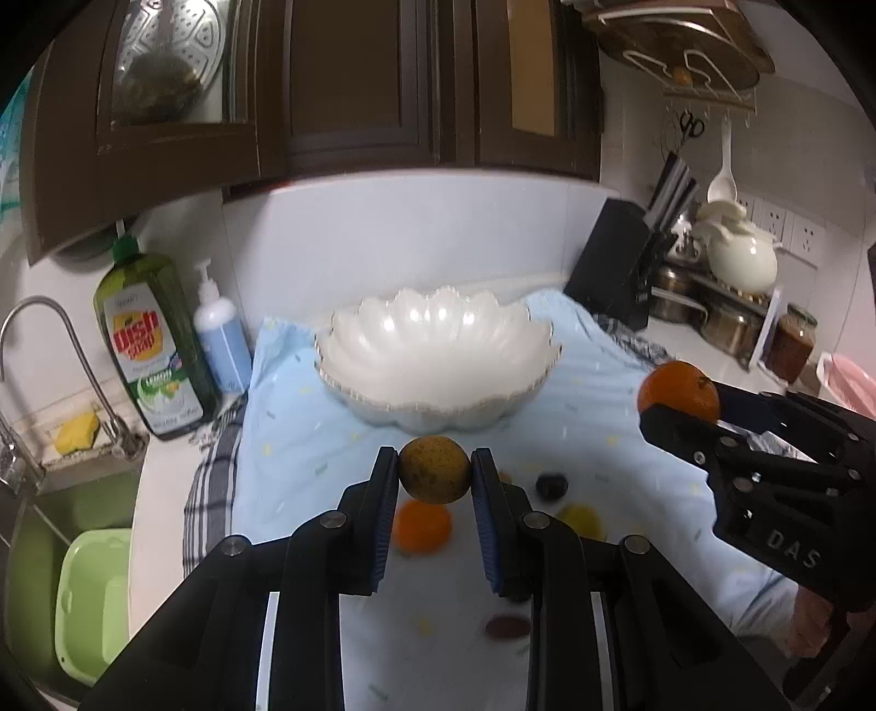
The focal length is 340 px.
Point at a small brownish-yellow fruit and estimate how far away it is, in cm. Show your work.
Pixel: (433, 465)
Endpoints: (434, 435), (434, 503)
Size in pixels = 503 - 435 = 68 px
Real size ≈ 2.4 cm
Depth = focal length * real size / size in pixels = 340 * 2.4 / 68 = 12.0 cm
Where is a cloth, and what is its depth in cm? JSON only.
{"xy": [415, 645], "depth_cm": 16.8}
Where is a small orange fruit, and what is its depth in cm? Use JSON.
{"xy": [679, 386], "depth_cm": 12.4}
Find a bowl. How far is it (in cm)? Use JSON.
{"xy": [439, 361], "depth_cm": 44.7}
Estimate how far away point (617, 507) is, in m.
0.252
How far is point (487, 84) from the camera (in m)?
0.429
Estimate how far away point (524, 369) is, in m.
0.390
